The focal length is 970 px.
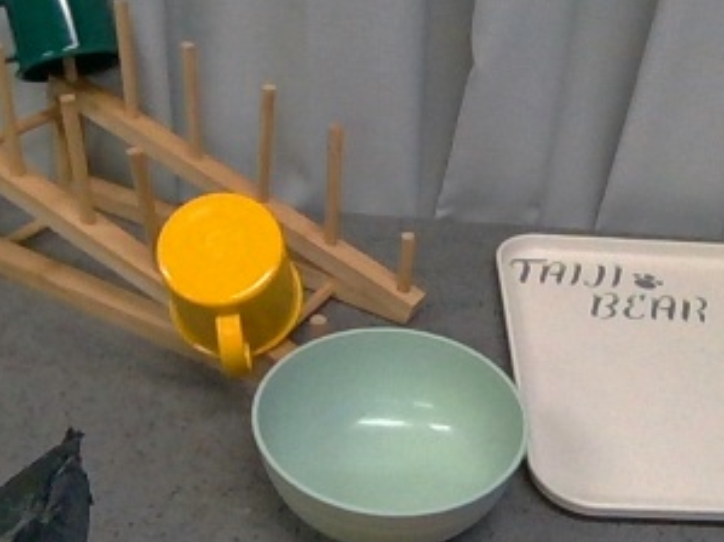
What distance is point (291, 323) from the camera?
21.98 inches

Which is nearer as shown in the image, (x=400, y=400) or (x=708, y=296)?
(x=400, y=400)

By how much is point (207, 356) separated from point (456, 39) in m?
0.29

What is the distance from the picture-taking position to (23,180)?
610mm

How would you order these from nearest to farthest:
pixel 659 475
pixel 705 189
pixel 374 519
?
1. pixel 374 519
2. pixel 659 475
3. pixel 705 189

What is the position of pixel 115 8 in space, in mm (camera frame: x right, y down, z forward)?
(-165, -175, 656)

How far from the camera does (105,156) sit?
2.451ft

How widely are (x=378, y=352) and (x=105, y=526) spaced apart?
6.59 inches

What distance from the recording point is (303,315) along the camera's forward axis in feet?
2.04

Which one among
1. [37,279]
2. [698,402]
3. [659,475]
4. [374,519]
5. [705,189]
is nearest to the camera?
[374,519]

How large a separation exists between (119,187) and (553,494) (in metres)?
0.43

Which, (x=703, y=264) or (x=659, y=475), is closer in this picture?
(x=659, y=475)

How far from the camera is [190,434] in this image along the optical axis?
21.22 inches

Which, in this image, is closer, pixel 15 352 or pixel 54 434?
pixel 54 434

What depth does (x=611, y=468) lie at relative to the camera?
525 millimetres

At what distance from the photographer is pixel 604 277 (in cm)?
70.6

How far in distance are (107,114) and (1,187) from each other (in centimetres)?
10.6

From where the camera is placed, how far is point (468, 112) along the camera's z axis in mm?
702

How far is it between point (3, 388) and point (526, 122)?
399 mm

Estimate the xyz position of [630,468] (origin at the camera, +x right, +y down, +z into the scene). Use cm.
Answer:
(14.9, 10.9, 52.5)

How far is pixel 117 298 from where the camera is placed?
24.69 inches

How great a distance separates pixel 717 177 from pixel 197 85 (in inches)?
15.13

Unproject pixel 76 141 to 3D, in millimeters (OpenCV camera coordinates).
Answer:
(-165, -75, 567)
